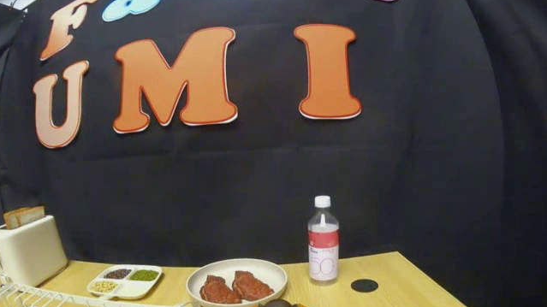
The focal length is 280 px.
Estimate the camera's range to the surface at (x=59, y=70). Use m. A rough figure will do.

0.68 meters

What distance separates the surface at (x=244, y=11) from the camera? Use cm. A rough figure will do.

67 centimeters

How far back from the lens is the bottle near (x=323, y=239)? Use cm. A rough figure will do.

47 centimeters

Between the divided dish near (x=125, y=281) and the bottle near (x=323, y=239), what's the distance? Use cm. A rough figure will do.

42 centimeters

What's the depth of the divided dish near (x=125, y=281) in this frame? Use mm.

461 millimeters

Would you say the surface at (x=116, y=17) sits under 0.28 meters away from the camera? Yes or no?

no

